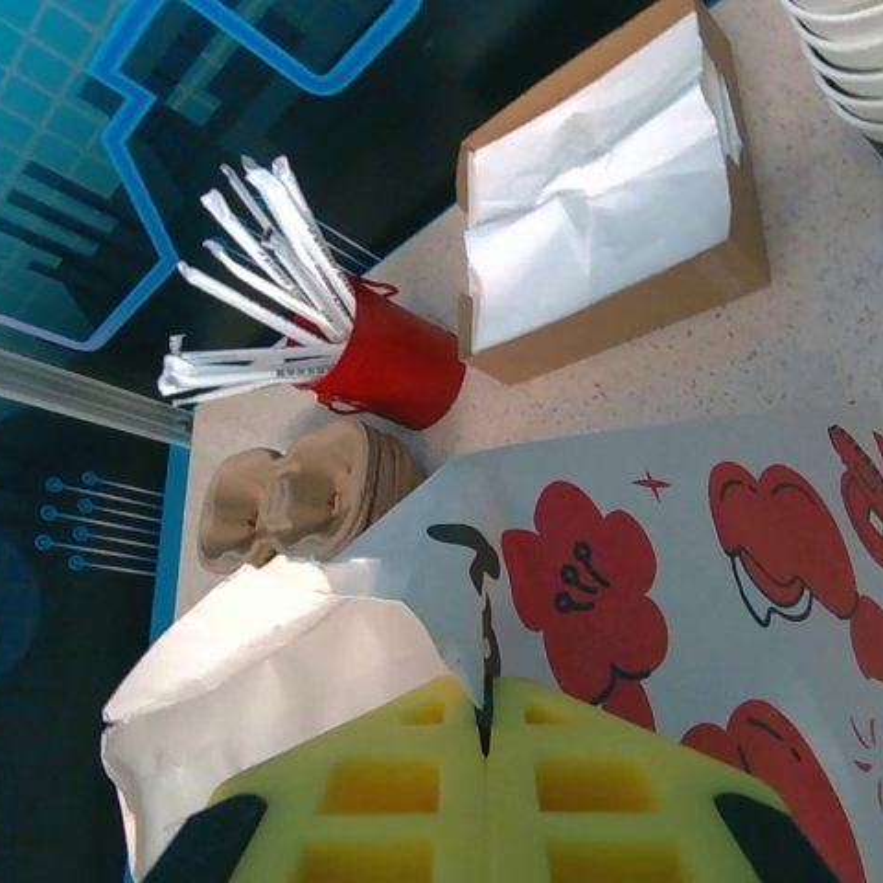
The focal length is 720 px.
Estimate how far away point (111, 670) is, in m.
0.842
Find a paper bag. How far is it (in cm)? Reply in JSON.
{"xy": [607, 192], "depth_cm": 48.5}
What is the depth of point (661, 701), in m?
0.125
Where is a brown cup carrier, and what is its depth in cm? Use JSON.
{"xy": [300, 504], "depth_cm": 56.9}
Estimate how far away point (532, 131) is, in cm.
56.0
